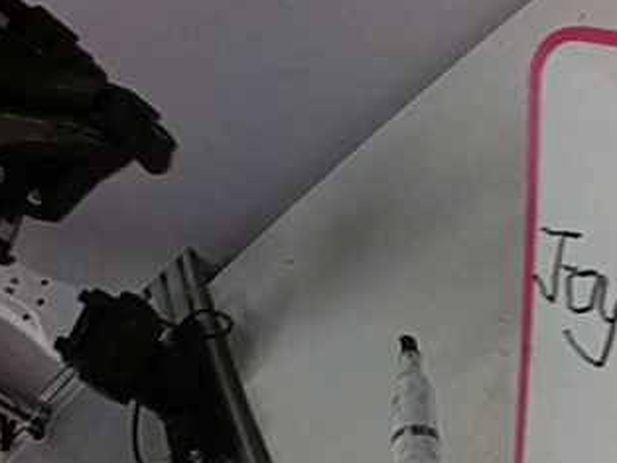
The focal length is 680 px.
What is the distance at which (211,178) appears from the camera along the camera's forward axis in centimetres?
76.6

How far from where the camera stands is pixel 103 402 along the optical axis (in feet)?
2.589

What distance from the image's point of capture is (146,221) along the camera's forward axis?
77.2 centimetres

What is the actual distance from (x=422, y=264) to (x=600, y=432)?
309mm

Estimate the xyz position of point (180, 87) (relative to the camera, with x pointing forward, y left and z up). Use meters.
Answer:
(0.705, 0.138, 0.151)

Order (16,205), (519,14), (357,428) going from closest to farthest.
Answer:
(16,205) → (357,428) → (519,14)

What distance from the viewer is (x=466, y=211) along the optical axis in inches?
23.30

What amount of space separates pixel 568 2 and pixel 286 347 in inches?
18.77

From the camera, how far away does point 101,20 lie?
645 millimetres

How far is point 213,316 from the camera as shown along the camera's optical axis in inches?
29.07

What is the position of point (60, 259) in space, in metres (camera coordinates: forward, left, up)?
(0.763, 0.292, -0.030)

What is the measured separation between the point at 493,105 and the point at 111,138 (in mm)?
523

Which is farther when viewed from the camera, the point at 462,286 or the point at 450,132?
the point at 450,132

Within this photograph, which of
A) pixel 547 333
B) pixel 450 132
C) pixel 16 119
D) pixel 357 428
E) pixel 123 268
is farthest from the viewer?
pixel 123 268

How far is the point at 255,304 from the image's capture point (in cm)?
71.6

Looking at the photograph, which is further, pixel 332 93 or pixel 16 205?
pixel 332 93

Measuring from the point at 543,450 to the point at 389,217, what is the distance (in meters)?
0.353

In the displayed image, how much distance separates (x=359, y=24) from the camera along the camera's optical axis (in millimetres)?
722

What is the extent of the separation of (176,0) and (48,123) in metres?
0.490

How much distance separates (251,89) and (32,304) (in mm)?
324

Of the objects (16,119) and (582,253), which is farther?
(582,253)

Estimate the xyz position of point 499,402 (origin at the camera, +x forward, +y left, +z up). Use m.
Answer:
(0.453, -0.133, -0.121)

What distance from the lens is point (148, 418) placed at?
707 millimetres
